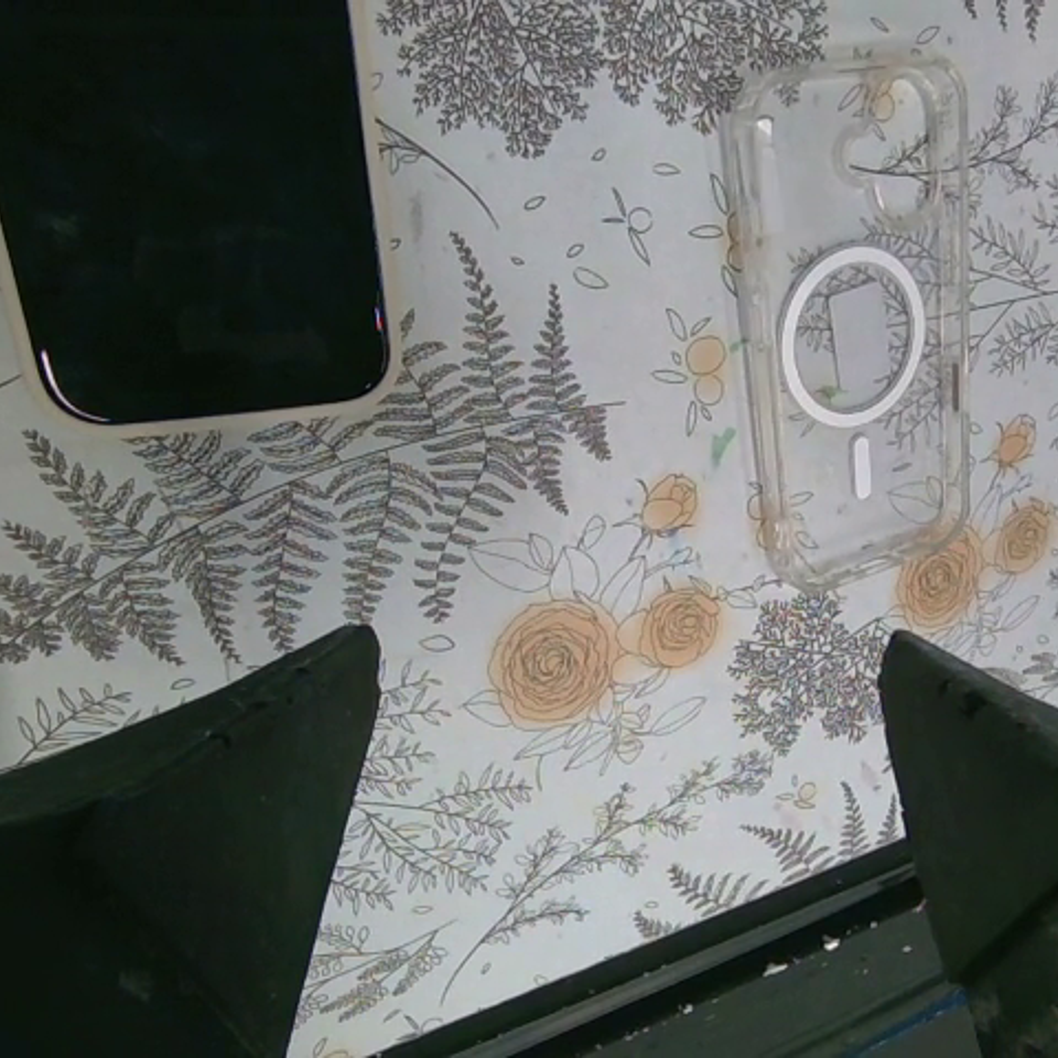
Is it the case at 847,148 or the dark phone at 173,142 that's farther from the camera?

The case

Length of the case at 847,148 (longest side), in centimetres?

Approximately 15.8 cm

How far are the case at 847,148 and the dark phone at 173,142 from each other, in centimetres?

Approximately 17.7 cm

